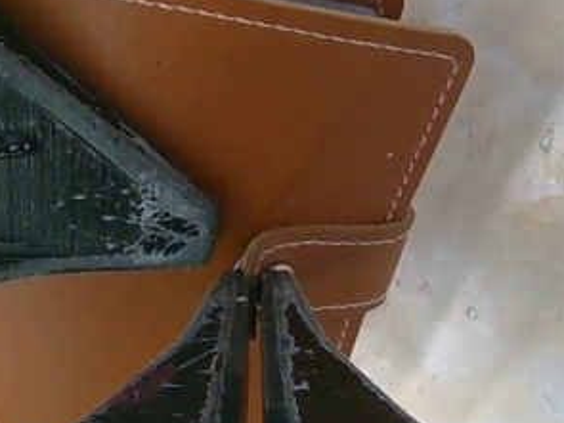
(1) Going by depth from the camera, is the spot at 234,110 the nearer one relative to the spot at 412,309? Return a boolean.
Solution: true
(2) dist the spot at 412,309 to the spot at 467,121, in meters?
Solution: 0.050 m
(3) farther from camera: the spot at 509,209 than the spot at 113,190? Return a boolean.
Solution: true
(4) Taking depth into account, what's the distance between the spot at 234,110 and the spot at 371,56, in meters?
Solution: 0.023 m
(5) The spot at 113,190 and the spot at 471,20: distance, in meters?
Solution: 0.112 m
